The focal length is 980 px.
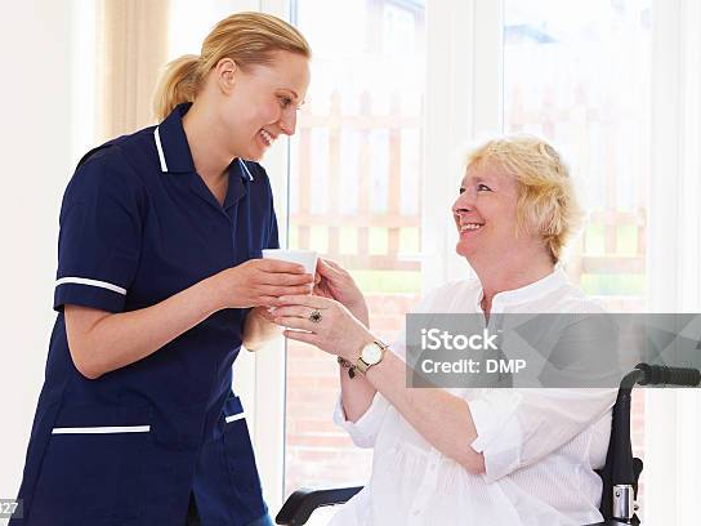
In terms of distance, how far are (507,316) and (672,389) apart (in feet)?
3.70

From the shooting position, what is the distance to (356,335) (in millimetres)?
1590

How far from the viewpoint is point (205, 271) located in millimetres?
1654

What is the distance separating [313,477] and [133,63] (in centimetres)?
136

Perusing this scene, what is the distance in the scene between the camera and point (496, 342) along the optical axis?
1769 millimetres

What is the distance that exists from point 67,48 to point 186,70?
4.16 feet

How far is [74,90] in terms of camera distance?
9.46ft

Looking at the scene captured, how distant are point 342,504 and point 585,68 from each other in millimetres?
1469

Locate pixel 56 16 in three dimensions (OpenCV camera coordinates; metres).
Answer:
(-0.87, -0.73, 2.88)

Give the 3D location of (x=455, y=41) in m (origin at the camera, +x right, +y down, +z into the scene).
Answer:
(0.31, -0.64, 2.85)

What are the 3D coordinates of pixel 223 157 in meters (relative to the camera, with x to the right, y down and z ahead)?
(-0.23, -0.19, 1.73)

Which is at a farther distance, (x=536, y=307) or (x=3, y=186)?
(x=3, y=186)

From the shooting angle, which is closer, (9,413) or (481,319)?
(481,319)

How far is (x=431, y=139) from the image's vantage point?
2871 millimetres

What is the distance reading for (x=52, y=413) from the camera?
1.57m

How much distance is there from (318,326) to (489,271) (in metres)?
0.38

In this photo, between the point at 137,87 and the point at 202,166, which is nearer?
the point at 202,166

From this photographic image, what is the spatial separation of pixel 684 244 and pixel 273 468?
1.37m

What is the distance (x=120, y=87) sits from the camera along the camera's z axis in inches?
112

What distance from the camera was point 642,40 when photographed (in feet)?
9.00

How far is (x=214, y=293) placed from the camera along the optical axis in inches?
58.7
